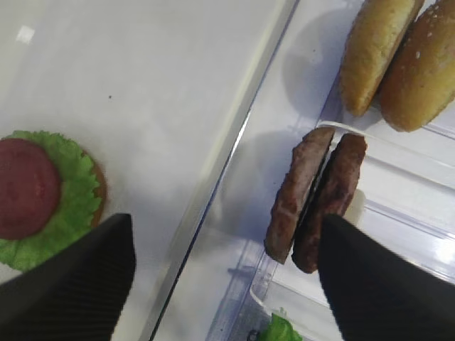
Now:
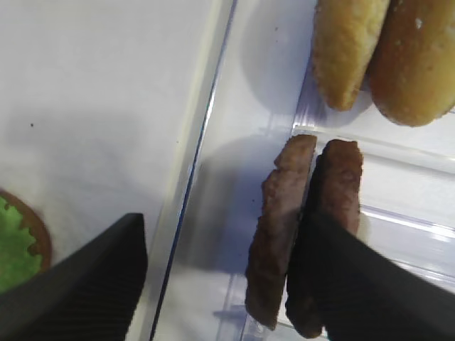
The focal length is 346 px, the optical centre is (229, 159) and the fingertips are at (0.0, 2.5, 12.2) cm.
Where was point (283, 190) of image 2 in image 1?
[307, 153]
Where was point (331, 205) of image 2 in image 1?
[339, 170]
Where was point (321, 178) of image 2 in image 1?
[335, 156]
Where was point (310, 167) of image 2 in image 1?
[328, 147]
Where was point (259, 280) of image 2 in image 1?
[280, 216]
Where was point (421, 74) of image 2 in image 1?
[415, 90]
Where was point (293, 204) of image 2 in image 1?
[313, 164]
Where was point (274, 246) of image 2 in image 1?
[295, 190]
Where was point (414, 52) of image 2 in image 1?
[412, 74]
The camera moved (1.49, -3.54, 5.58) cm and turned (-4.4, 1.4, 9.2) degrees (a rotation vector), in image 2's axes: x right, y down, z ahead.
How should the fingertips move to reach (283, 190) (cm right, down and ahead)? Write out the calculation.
Same point in image 1: (307, 153)
Lens distortion: small
With the camera's turn undone = (307, 153) rotated by (4.4, -1.4, -9.2) degrees = (295, 115)
Shift in y = 115 - 190 = -75 px
Pixels from centre = 115 - 159 = -44 px
Depth = (focal length * move down - pixels from centre * move ahead) / shift = (346 * (-3.54) - (-44) * 5.58) / (-75) = (-1224.84 - (-245.52)) / (-75) = -979.32 / (-75) = 13.1 cm
Right of the camera = (x - centre x) * depth / focal length = (283 - 229) * 13.1 / 346 = 2.0 cm
Down from the camera = (y - centre y) * depth / focal length = (190 - 159) * 13.1 / 346 = 1.2 cm
From the fingertips = (right, down, depth) - fingertips = (2.0, 1.2, 13.1) - (0.0, 2.5, 12.2) = (2.0, -1.3, 0.9) cm
Between the fingers? maybe
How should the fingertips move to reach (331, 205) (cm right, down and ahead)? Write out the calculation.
Same point in image 1: (339, 170)
Lens distortion: small
With the camera's turn undone = (339, 170) rotated by (4.4, -1.4, -9.2) degrees = (328, 127)
Shift in y = 127 - 205 = -78 px
Pixels from centre = 127 - 159 = -32 px
Depth = (focal length * move down - pixels from centre * move ahead) / shift = (346 * (-3.54) - (-32) * 5.58) / (-78) = (-1224.84 - (-178.56)) / (-78) = -1046.28 / (-78) = 13.4 cm
Right of the camera = (x - centre x) * depth / focal length = (331 - 229) * 13.4 / 346 = 4.0 cm
Down from the camera = (y - centre y) * depth / focal length = (205 - 159) * 13.4 / 346 = 1.8 cm
From the fingertips = (right, down, depth) - fingertips = (4.0, 1.8, 13.4) - (0.0, 2.5, 12.2) = (4.0, -0.7, 1.2) cm
Between the fingers? maybe
